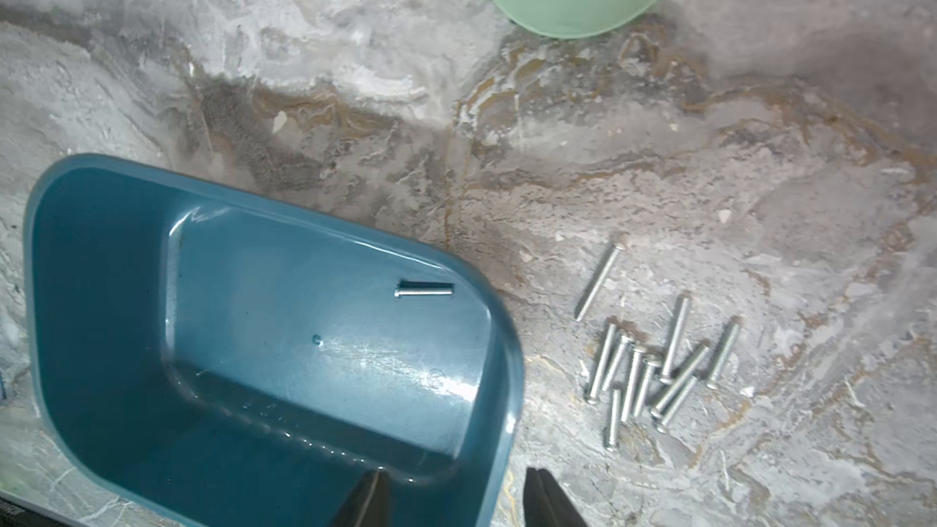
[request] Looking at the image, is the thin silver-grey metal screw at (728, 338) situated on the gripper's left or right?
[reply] right
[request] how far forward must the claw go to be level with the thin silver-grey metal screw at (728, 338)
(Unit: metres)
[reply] around 0.086 m
